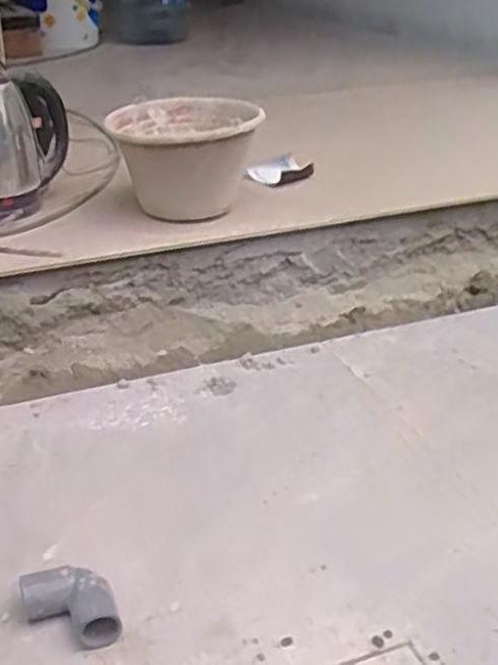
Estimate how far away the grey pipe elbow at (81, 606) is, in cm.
68.6
